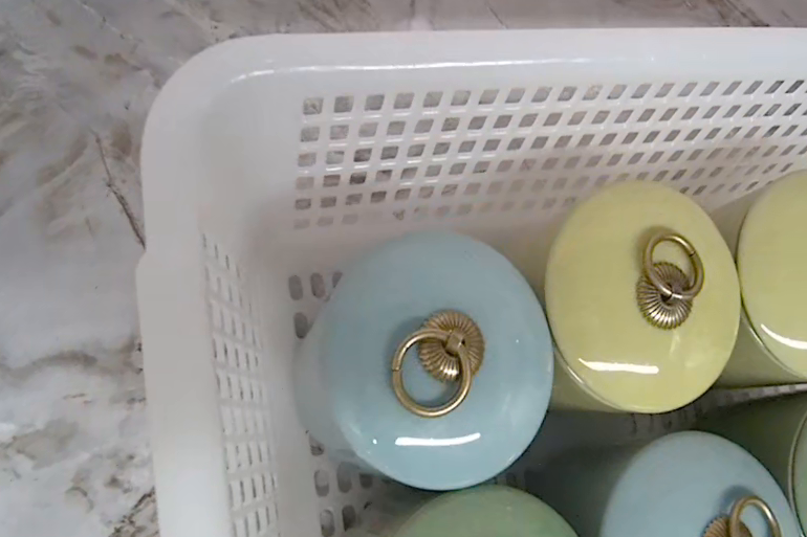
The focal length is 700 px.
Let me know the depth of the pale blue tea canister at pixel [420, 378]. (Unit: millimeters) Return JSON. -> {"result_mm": 209}
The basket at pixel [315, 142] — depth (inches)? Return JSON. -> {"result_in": 9.6}
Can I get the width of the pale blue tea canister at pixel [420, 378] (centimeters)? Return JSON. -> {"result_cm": 7.6}
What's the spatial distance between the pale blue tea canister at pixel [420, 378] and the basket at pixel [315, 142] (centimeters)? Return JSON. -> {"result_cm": 8.9}
